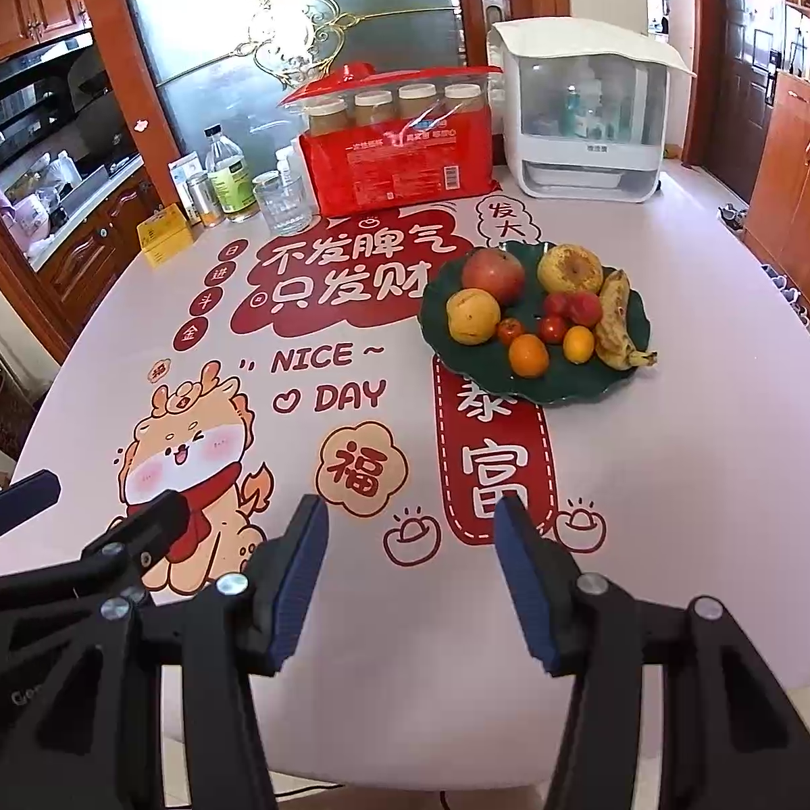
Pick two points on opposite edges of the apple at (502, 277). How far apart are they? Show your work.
True span: about 6.5 cm
Edges: (466, 260), (523, 287)
Span in the image = sqrt((523 - 466)^2 + (287 - 260)^2) = 63 px
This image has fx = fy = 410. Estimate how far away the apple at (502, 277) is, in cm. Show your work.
Distance from the camera = focal length * true span / span in the image = 410 * 6.5 / 63 = 42.3 cm
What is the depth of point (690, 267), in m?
0.452
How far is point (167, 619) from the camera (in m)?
0.066
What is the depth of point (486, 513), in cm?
30.7
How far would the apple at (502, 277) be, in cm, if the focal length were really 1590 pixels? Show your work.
Distance from the camera = focal length * true span / span in the image = 1590 * 6.5 / 63 = 164.0 cm
